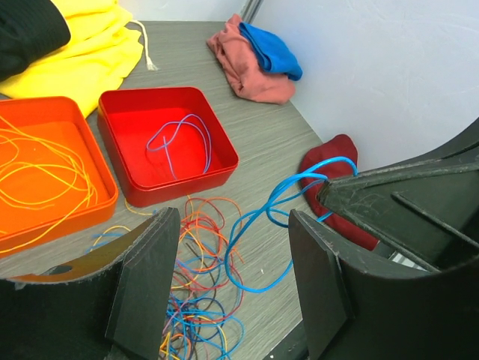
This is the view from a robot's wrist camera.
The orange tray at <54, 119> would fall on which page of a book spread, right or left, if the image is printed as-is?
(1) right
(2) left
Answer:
2
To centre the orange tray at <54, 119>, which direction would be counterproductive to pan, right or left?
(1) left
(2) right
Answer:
2
